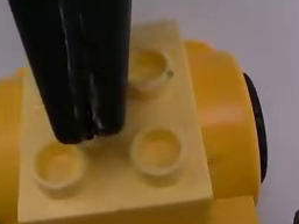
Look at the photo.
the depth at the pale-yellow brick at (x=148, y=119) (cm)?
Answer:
8 centimeters.
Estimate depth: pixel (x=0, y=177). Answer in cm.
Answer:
9 centimeters.
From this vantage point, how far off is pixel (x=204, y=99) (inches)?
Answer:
4 inches.
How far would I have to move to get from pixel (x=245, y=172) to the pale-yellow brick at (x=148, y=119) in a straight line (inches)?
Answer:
1 inch.
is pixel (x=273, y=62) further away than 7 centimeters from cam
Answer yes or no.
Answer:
Yes.
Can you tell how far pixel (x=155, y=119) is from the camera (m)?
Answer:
0.08 meters.
